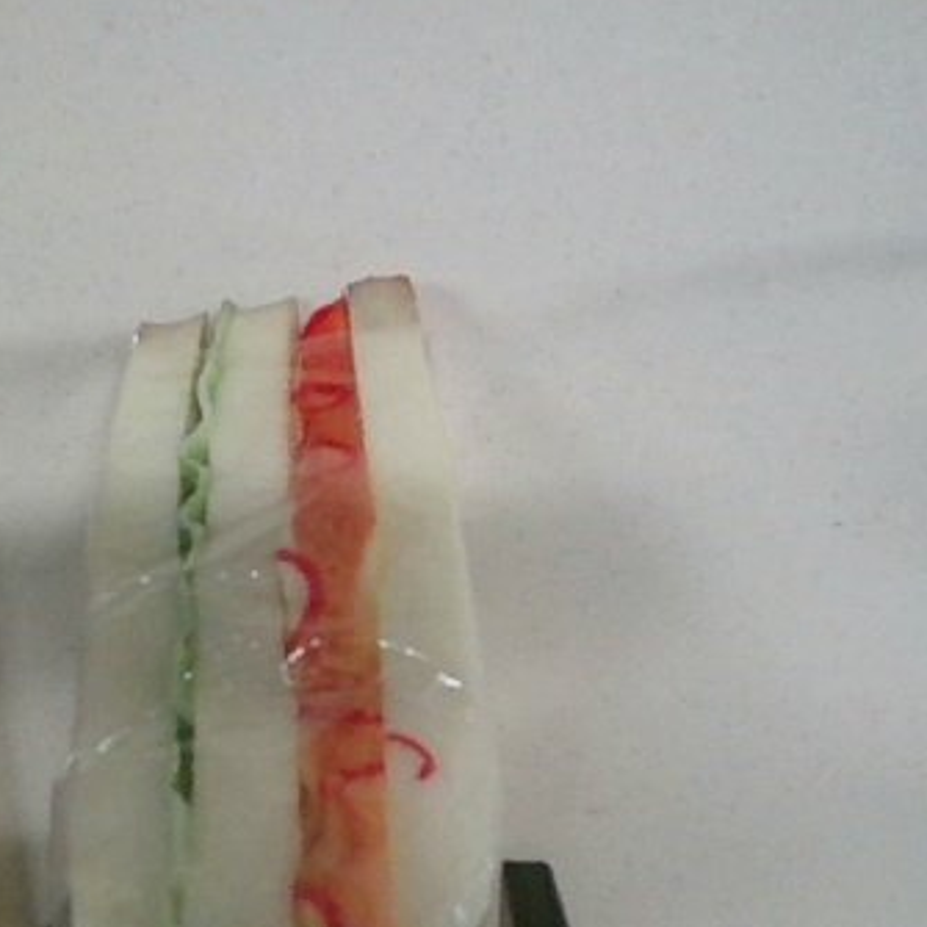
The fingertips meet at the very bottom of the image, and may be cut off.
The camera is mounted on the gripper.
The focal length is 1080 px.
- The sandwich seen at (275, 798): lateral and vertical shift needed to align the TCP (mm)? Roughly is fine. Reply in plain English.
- Roughly 3 mm to the left and 32 mm up.
